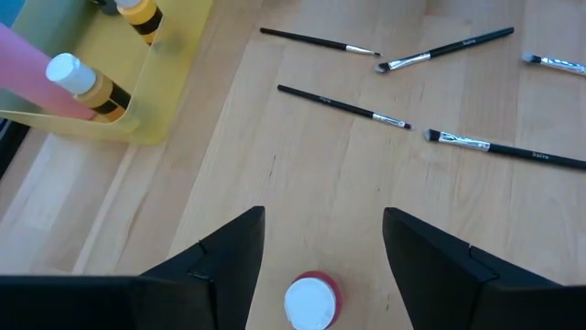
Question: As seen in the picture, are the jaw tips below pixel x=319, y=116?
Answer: Yes

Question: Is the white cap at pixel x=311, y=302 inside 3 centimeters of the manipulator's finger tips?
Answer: No

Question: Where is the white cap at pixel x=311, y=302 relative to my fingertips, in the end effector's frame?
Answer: Left: 0.2 centimeters, then down: 6.3 centimeters, then forward: 2.4 centimeters

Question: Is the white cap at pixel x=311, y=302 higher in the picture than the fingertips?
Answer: No

